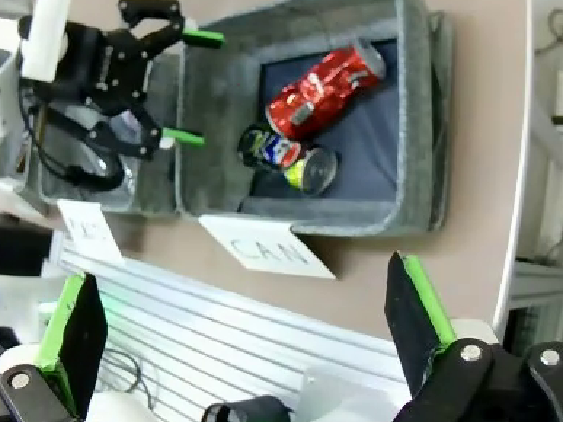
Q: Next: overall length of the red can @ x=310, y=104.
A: 13.6 cm
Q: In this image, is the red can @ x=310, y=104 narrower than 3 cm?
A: No
